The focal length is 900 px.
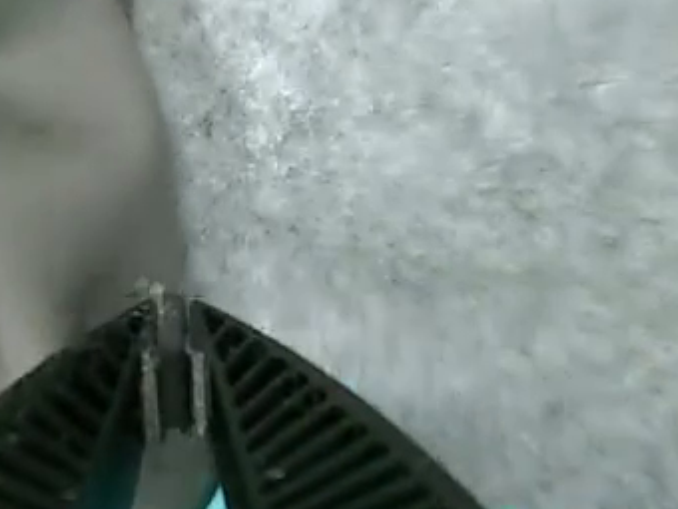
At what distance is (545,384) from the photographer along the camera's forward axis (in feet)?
0.598

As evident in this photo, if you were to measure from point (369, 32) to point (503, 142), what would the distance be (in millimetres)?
32

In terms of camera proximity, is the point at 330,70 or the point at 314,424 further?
the point at 330,70

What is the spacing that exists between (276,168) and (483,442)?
6.7cm

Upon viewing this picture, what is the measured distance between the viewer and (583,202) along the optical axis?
17.3 centimetres

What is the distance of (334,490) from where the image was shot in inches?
3.65

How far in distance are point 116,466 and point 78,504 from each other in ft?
0.049

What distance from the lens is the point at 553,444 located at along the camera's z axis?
0.186 m

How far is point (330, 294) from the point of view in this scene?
6.76 inches

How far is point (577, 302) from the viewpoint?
0.178m

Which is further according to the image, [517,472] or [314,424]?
[517,472]

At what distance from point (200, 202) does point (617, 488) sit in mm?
99

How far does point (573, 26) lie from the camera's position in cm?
16.4

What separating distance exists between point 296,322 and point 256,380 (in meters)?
0.059

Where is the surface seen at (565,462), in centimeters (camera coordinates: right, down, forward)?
(4.3, 4.0, 18.7)

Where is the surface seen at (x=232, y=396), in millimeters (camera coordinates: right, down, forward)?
(-13, 17, 109)

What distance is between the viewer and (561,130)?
169 millimetres

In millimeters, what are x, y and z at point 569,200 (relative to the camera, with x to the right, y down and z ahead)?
(42, -10, 173)

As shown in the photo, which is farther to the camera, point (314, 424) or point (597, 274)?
point (597, 274)

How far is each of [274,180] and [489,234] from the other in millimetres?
41

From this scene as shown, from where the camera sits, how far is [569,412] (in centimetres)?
18.4
